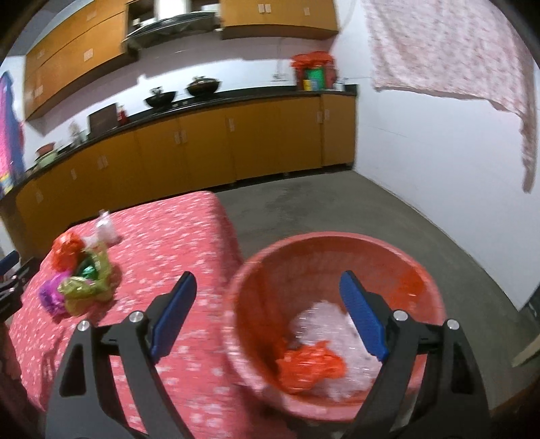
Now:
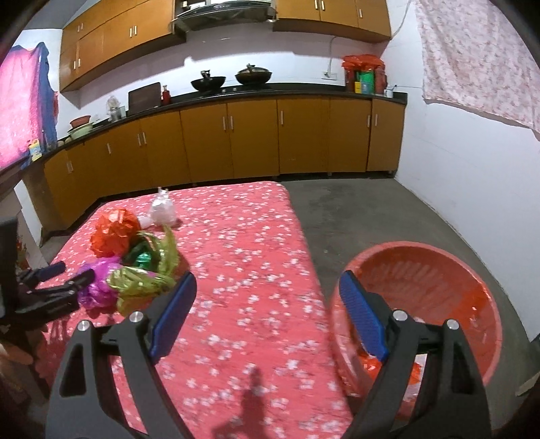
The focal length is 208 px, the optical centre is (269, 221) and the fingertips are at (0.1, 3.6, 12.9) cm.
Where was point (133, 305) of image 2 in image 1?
[80, 307]
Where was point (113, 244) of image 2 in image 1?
[65, 261]
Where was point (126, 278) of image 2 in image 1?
[70, 285]
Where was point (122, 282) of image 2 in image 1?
[67, 288]
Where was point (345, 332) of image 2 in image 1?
[235, 324]
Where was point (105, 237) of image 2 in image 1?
[59, 256]
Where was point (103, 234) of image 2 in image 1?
[57, 254]
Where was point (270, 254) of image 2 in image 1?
[183, 258]
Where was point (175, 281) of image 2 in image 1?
[108, 286]
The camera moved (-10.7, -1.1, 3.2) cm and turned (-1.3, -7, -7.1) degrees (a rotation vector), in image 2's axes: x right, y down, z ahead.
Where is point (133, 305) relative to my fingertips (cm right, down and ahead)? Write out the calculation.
In image 1: (80, 307)
Lens distortion: too large to triangulate
Depth ≈ 17.3 cm
Right of the camera ≈ -14.5 cm
Down from the camera ≈ 9.0 cm
Offset = (right, down, depth) - fingertips = (-14.5, 9.0, 17.3) - (0.1, 3.6, 12.9) = (-14.6, 5.4, 4.4) cm
Between the fingers? no
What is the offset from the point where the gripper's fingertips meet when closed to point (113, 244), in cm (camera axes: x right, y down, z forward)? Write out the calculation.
In image 1: (65, 261)
Lens distortion: too large to triangulate
Depth ≈ 22.5 cm
Right of the camera ≈ -21.4 cm
Down from the camera ≈ 3.2 cm
Offset = (right, down, depth) - fingertips = (-21.4, 3.2, 22.5) - (0.1, 3.6, 12.9) = (-21.5, -0.4, 9.6) cm
Between the fingers? no
